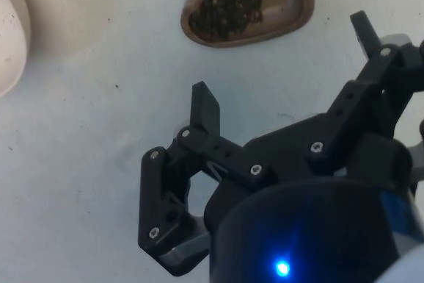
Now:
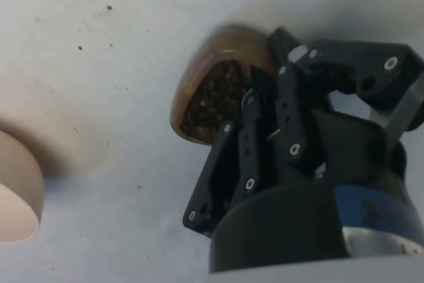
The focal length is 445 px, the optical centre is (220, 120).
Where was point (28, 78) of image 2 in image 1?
out of view
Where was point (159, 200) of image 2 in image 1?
[130, 108]
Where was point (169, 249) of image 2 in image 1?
[110, 183]
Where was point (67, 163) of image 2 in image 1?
[48, 38]
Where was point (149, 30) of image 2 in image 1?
out of view
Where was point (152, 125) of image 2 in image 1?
[168, 4]
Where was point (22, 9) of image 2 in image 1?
out of view
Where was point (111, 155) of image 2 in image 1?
[106, 36]
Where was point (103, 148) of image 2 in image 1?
[101, 25]
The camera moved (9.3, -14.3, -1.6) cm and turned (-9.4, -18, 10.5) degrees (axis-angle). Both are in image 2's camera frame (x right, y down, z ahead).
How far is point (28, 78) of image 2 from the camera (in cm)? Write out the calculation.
In image 1: out of view, so can't triangulate
Depth by eye ~ 30.4 cm
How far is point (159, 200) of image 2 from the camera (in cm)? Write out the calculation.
In image 1: (130, 108)
Lens distortion: small
With the camera's turn undone = (130, 108) rotated by (9.4, 18, -10.5) degrees = (263, 38)
Disparity in y = 38 - 200 = -162 px
Pixels from centre = 38 - 120 = -82 px
Depth = (focal length * move down - pixels from centre * move ahead) / disparity = (445 * (-14.3) - (-82) * (-1.6)) / (-162) = (-6363.5 - 131.2) / (-162) = -6494.7 / (-162) = 40.1 cm
